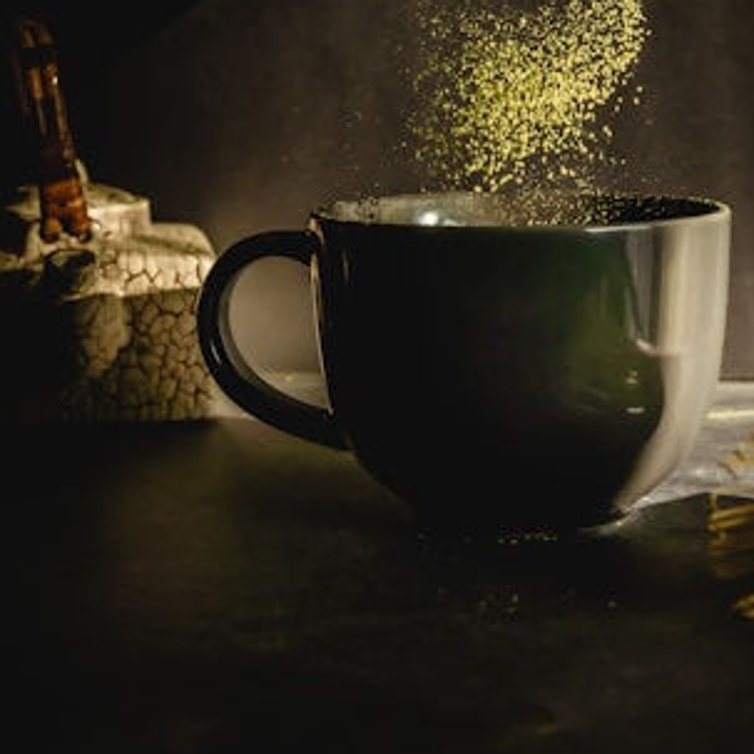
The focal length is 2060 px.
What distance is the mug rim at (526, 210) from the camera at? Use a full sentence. The camera's distance to the mug rim at (526, 210) comes out to 20.2 inches.
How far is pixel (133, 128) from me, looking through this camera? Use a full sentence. In this image, the depth of pixel (133, 128) is roughly 27.2 inches.
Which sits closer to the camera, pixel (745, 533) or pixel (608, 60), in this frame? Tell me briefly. Depth-wise, of pixel (745, 533) and pixel (608, 60), the nearer is pixel (745, 533).
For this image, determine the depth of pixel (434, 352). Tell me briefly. The camera's distance to pixel (434, 352) comes out to 17.5 inches.
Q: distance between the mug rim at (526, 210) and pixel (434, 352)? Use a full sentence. The direct distance between the mug rim at (526, 210) and pixel (434, 352) works out to 3.1 inches.
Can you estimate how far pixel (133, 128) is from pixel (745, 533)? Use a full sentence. Taking depth into account, pixel (745, 533) and pixel (133, 128) are 12.0 inches apart.
